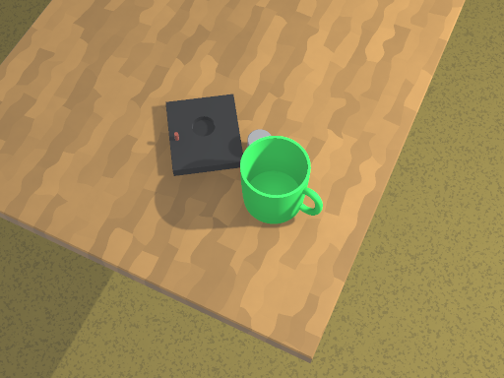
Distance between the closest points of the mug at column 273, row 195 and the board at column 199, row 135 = 0.019 meters
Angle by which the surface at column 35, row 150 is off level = 0 degrees
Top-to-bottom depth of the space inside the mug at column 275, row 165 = 0.087 meters
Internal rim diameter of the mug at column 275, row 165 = 0.084 meters
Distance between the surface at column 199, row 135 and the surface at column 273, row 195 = 0.191 meters
